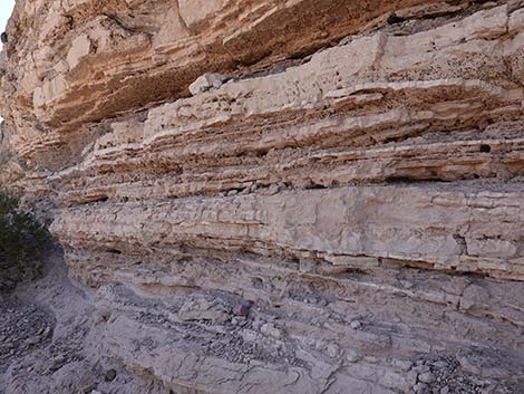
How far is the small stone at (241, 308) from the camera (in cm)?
406.2
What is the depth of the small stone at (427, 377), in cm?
277.1
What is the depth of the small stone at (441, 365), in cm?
284.2
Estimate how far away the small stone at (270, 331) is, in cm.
366.2
